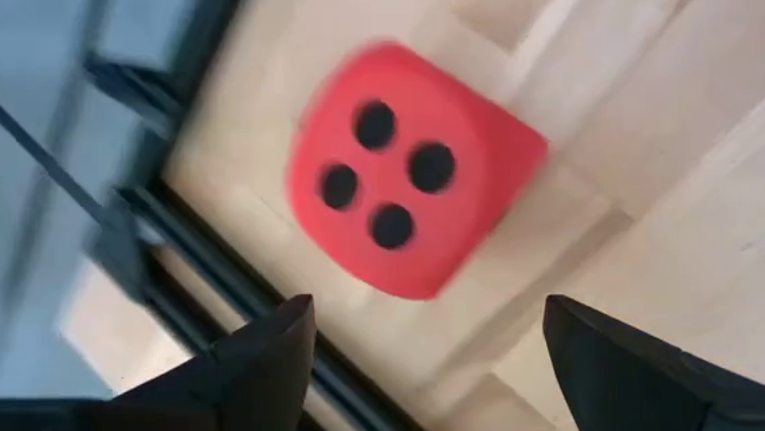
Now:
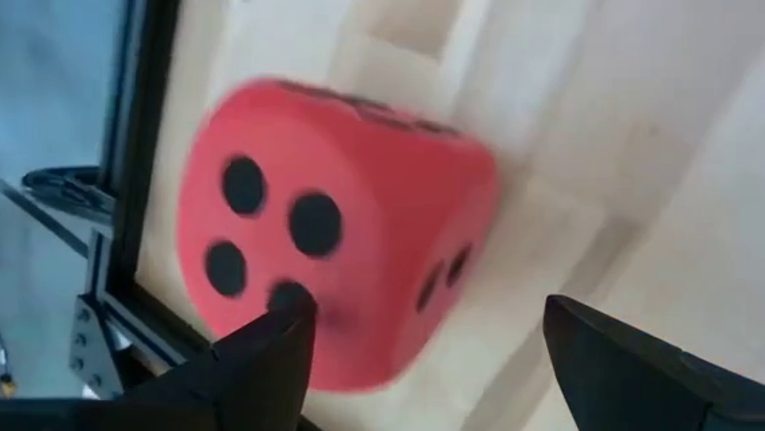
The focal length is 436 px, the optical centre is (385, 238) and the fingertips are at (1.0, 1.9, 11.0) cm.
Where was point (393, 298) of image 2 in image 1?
[471, 236]
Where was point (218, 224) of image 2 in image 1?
[340, 150]
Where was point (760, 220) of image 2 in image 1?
[715, 234]
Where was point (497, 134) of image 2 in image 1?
[543, 124]
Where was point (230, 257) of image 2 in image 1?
[346, 178]
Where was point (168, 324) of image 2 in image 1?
[200, 228]
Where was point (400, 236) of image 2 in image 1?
[495, 191]
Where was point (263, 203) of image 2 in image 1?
[390, 143]
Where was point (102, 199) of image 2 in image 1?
[162, 101]
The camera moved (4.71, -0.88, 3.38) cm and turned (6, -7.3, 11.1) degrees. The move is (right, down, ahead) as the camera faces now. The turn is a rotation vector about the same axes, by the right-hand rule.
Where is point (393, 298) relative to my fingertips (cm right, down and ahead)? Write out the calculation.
Match in image 1: (471, 236)
Lens distortion: small
Without the rotation = (471, 236) rotated by (-6, 7.3, -11.1) degrees = (533, 260)
Shift in x = 533 - 393 = 140 px
Pixels from centre = 533 - 385 = 148 px
Depth = (focal length × move right - pixels from centre × move ahead) / shift = (436 × 4.71 - 148 × 3.38) / 140 = (2053.56 - 500.24) / 140 = 1553.32 / 140 = 11.1 cm
Right of the camera = (x - centre x) × depth / focal length = (393 - 385) × 11.1 / 436 = 0.2 cm
Down from the camera = (y - centre y) × depth / focal length = (298 - 238) × 11.1 / 436 = 1.5 cm
Offset = (right, down, depth) - fingertips = (0.2, 1.5, 11.1) - (1.0, 1.9, 11.0) = (-0.8, -0.4, 0.1) cm
Between the fingers? yes
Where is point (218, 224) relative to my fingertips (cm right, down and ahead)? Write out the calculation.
Match in image 1: (340, 150)
Lens distortion: small
Without the rotation = (340, 150) rotated by (-6, 7.3, -11.1) degrees = (384, 202)
Shift in x = 384 - 218 = 166 px
Pixels from centre = 384 - 385 = -1 px
Depth = (focal length × move right - pixels from centre × move ahead) / shift = (436 × 4.71 - (-1) × 3.38) / 166 = (2053.56 - (-3.38)) / 166 = 2056.94 / 166 = 12.4 cm
Right of the camera = (x - centre x) × depth / focal length = (218 - 385) × 12.4 / 436 = -4.7 cm
Down from the camera = (y - centre y) × depth / focal length = (224 - 238) × 12.4 / 436 = -0.4 cm
Offset = (right, down, depth) - fingertips = (-4.7, -0.4, 12.4) - (1.0, 1.9, 11.0) = (-5.7, -2.3, 1.4) cm
Between the fingers? no
